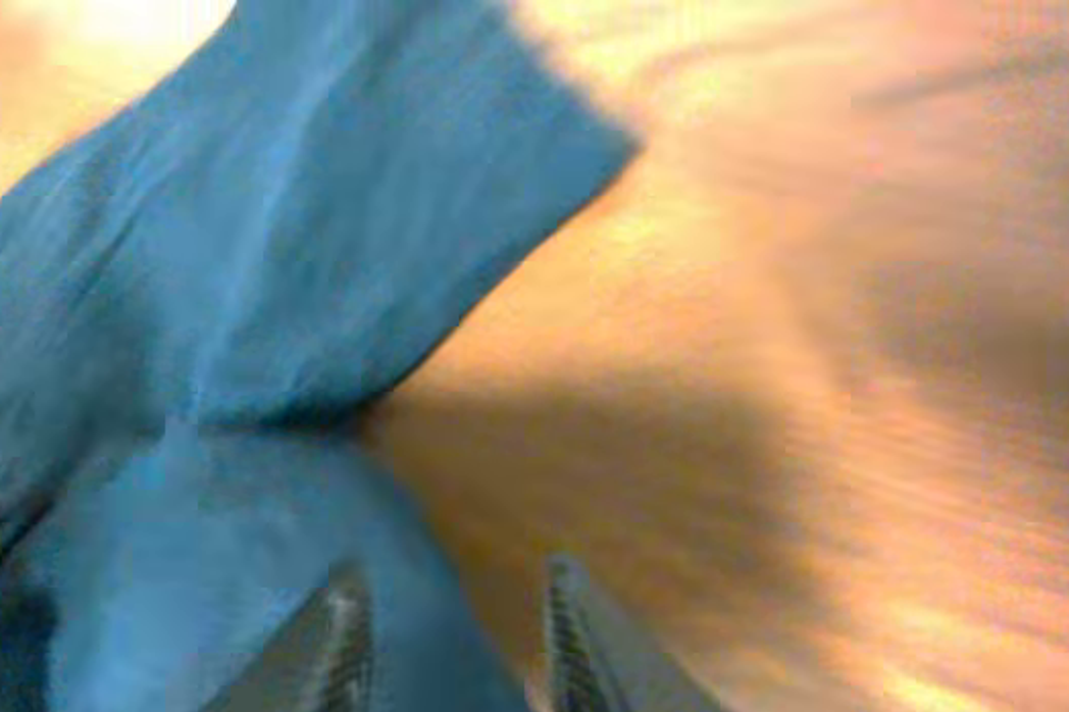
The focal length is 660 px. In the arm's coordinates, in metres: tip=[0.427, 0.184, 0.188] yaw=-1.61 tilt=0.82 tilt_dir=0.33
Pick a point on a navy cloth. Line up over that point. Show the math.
Navy cloth: at (276, 307)
Going straight down, the gripper lands at: (626, 595)
Gap right in the picture ≈ -0.178 m
Gap up in the picture ≈ 0.150 m
Picture right, in the arm's axes = (cos(yaw), sin(yaw)) = (cos(-1.61), sin(-1.61)) = (-0.039, -0.999)
Picture up, in the arm's axes = (-sin(yaw), cos(yaw)) = (0.999, -0.039)
Move = gap right × picture right + gap up × picture up = -0.178 × (-0.039, -0.999) + 0.150 × (0.999, -0.039) = (0.157, 0.172) m
New position = tip + move = (0.427, 0.184) + (0.157, 0.172) = (0.584, 0.356) m
Length of the move = √(0.157² + 0.172²) = 0.233 m
Lined up to begin with (within 0.02 m)? 0.233 ≥ 0.02, so no
